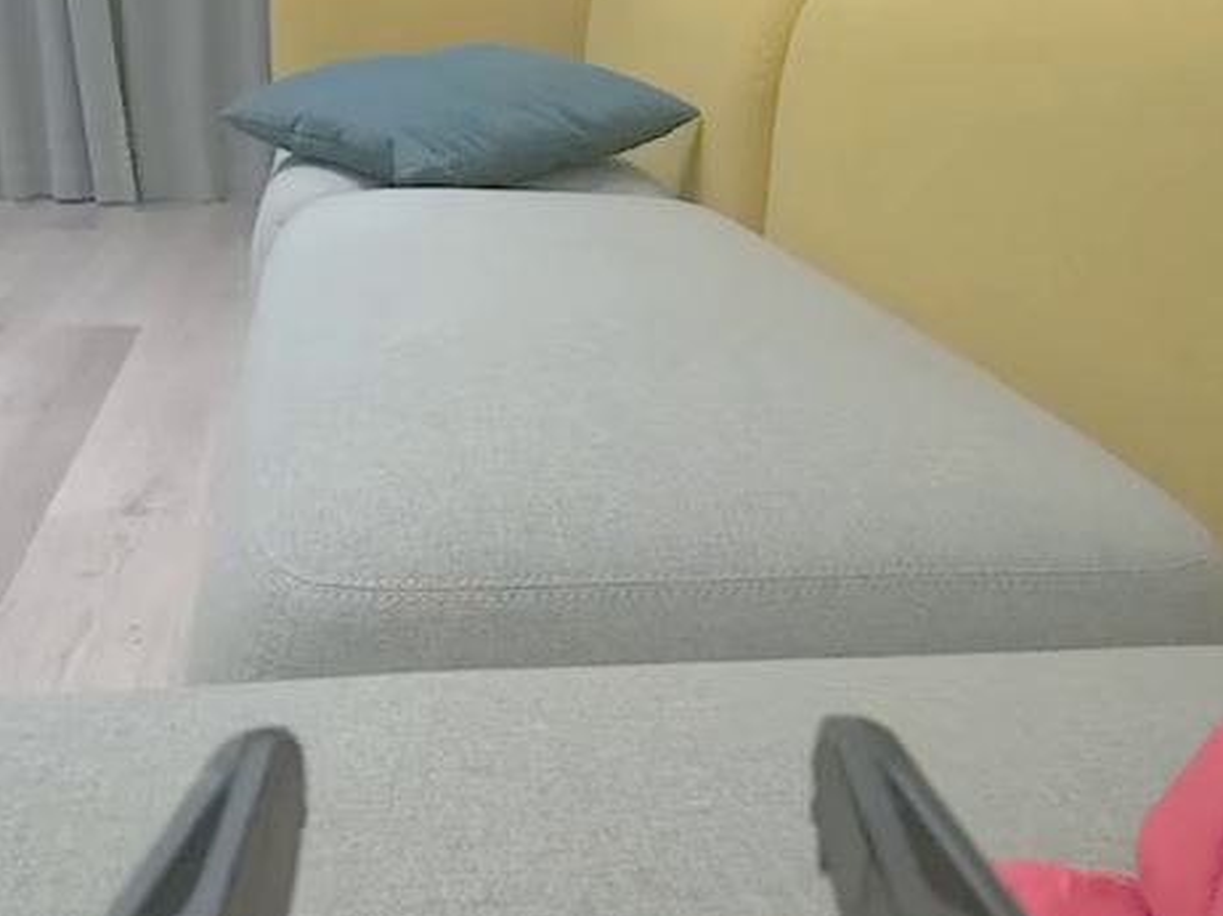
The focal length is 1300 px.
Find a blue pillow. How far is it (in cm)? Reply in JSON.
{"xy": [484, 112], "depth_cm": 163.9}
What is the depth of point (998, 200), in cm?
103.6
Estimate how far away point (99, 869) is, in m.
0.34
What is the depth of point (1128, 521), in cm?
70.5
